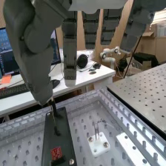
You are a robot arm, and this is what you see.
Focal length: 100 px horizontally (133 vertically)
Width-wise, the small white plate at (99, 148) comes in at 3.9 cm.
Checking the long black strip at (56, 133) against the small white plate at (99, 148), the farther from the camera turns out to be the long black strip.
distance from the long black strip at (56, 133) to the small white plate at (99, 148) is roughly 11.7 cm
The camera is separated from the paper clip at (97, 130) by 25.7 cm.
